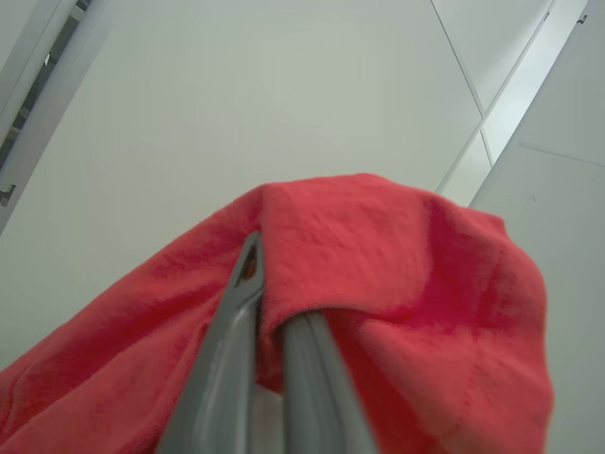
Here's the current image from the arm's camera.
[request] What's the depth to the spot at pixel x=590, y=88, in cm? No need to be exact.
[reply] approx. 92cm
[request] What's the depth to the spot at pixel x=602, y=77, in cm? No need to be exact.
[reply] approx. 90cm
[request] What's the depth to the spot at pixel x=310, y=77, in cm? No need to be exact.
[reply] approx. 61cm
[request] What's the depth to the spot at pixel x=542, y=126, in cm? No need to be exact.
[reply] approx. 99cm
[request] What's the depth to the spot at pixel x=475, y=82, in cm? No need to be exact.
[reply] approx. 99cm
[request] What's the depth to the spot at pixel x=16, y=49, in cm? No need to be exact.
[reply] approx. 32cm
